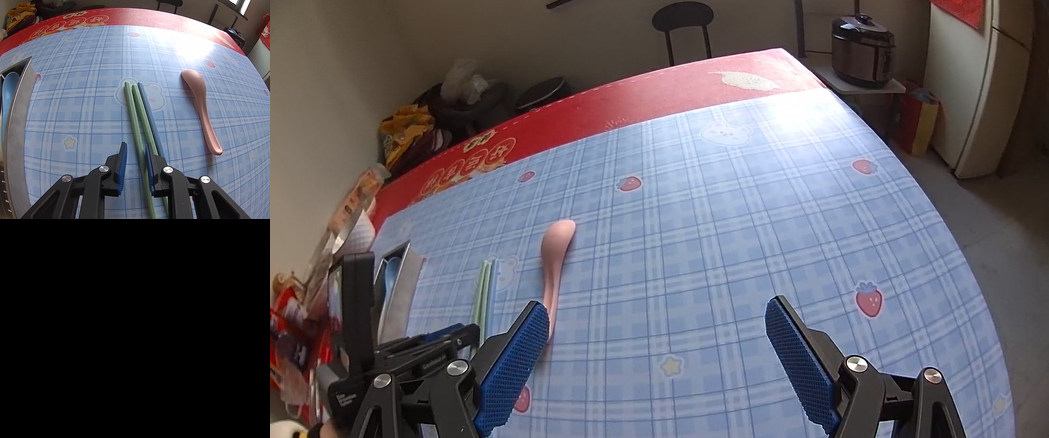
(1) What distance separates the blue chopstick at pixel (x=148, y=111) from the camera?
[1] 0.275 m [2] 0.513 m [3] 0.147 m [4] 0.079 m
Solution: 3
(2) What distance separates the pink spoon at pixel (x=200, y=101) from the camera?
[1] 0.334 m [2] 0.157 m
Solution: 2
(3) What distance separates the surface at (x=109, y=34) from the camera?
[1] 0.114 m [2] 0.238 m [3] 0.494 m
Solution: 2
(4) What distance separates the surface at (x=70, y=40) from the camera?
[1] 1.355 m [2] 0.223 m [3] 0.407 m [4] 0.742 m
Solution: 2
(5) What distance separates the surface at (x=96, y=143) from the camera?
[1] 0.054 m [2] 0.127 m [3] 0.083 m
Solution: 2
